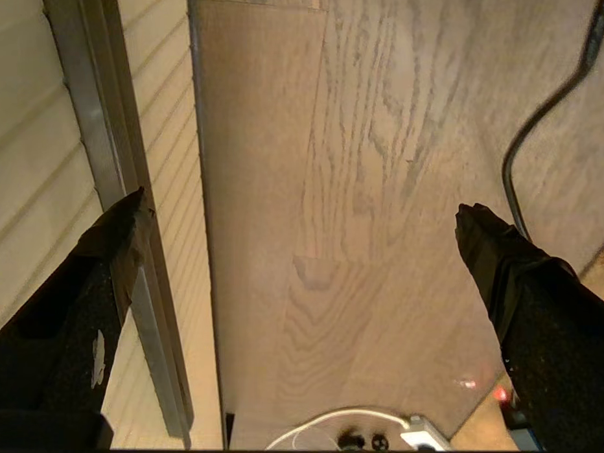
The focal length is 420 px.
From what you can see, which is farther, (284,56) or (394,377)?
(394,377)

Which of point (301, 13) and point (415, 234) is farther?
point (415, 234)

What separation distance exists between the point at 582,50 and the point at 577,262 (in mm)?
271

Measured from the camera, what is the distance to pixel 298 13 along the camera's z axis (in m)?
0.36

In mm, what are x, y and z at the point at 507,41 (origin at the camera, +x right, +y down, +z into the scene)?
(173, -157, 373)

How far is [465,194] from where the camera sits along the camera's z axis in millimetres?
484

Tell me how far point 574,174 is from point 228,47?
37.3 centimetres

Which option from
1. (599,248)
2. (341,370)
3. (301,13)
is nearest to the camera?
(301,13)

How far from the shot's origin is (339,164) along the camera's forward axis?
0.46 m

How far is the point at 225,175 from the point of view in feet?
1.57

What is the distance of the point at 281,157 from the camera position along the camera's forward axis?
18.12 inches

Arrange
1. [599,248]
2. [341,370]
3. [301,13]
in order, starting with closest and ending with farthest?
[301,13] < [599,248] < [341,370]

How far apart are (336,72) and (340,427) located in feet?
2.52

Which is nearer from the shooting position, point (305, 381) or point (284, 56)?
point (284, 56)

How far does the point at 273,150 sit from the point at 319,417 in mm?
647

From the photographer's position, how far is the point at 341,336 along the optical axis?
683mm

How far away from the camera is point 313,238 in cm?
53.8

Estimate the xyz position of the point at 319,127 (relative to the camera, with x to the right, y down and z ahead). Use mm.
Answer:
(17, -101, 434)

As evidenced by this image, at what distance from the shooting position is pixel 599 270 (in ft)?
1.79

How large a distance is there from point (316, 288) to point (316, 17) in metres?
0.36

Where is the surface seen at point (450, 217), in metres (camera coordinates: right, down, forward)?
(0.171, -0.011, 0.505)

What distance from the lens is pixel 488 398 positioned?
78.2 centimetres

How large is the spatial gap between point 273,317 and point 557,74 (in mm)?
468
